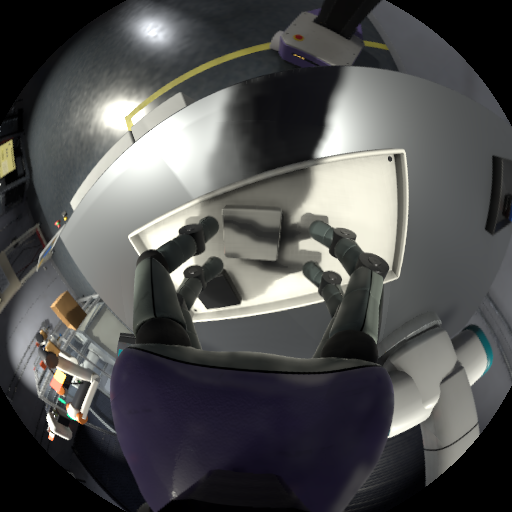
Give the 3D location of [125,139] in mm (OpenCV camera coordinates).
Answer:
(-165, -147, 138)

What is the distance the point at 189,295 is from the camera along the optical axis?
0.357 ft

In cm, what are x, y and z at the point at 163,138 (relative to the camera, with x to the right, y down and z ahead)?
(-8.4, -10.7, 11.6)

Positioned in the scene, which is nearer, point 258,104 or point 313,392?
point 313,392

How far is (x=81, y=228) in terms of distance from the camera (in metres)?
0.173

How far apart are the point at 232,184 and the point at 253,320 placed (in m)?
0.189

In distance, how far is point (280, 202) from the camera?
0.143 meters

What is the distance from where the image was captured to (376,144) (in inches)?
4.15

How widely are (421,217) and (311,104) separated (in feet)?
0.568

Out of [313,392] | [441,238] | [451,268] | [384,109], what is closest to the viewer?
[313,392]

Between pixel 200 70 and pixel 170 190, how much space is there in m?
1.087

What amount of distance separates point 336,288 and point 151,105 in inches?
51.08

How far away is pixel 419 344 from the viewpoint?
0.642 ft

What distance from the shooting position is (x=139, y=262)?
73 mm

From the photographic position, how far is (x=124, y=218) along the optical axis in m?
0.162

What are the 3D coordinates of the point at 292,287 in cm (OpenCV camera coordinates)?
(4.2, 3.6, 19.4)

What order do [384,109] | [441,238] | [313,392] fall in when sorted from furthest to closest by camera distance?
1. [441,238]
2. [384,109]
3. [313,392]

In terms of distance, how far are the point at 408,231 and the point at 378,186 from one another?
7.8 centimetres

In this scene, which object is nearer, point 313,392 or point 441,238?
point 313,392

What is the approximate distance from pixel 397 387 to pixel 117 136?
5.638 ft

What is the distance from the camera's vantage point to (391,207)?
5.18 inches

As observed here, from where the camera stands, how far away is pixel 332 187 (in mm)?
131

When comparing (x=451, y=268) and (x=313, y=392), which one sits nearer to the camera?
(x=313, y=392)
